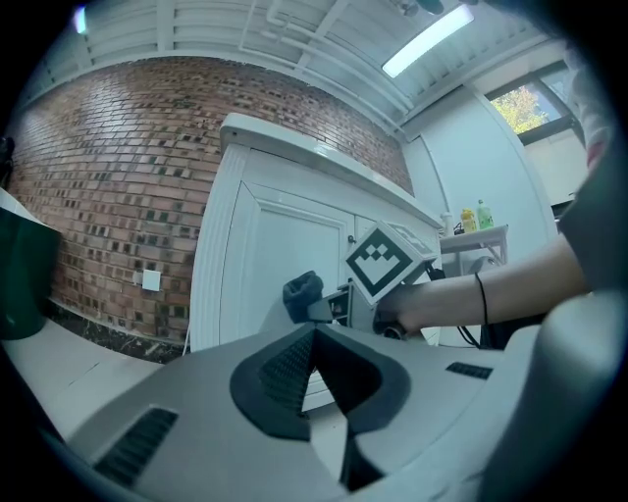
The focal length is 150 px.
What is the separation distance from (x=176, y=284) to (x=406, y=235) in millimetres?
842

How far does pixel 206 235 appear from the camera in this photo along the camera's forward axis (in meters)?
0.231

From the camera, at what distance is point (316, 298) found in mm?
234

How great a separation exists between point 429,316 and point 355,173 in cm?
38.1

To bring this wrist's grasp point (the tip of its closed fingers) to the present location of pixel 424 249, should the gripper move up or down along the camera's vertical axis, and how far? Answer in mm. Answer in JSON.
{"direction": "up", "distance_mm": 52}

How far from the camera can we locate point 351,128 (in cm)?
133.2

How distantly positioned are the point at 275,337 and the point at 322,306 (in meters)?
0.127

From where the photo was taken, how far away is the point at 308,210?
1.118 ft

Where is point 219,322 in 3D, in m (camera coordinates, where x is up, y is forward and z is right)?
(-0.129, 0.219, -0.162)

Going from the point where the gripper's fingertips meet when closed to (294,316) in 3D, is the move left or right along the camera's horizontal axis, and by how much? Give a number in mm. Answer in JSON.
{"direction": "left", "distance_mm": 37}

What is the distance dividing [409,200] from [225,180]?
2.024 feet

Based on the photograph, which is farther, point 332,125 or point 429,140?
point 429,140

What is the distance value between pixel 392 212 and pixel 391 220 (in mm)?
37

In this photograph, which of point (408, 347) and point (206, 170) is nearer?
point (408, 347)

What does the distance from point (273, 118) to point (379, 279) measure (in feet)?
4.410

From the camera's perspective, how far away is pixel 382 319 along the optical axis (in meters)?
0.150

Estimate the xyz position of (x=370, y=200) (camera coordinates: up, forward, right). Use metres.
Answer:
(0.156, 0.449, 0.189)

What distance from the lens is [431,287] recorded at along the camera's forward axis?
125 mm

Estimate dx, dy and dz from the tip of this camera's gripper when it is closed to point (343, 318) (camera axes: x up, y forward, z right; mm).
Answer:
(-35, 66, 32)

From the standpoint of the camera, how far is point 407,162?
179.2 centimetres

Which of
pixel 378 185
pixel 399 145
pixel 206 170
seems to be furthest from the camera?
pixel 399 145

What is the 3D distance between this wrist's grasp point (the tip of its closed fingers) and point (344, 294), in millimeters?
69

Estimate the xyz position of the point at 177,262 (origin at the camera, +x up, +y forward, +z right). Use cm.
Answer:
(-6.4, 54.7, -62.7)

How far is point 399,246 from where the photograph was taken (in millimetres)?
126

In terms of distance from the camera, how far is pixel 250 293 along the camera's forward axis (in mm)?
255

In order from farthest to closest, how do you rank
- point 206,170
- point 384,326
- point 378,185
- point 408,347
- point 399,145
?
point 399,145
point 206,170
point 378,185
point 384,326
point 408,347
